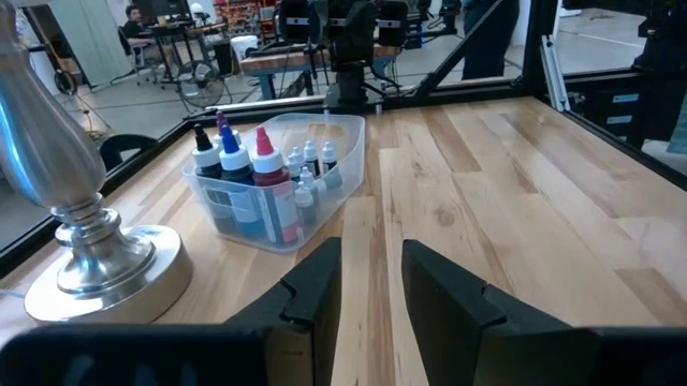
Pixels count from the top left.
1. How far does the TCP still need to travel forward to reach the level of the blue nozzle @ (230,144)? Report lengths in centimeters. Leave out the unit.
23.5
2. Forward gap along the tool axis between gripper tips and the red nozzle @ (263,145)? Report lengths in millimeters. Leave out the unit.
226
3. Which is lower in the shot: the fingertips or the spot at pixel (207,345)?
the spot at pixel (207,345)
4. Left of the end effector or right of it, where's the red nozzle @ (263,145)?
left
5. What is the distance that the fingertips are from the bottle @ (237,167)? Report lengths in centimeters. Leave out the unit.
25.8
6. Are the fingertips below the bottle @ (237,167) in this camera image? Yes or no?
yes
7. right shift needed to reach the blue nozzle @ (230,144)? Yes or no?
no
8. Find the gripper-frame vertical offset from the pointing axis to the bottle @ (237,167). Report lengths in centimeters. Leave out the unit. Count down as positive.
3.3
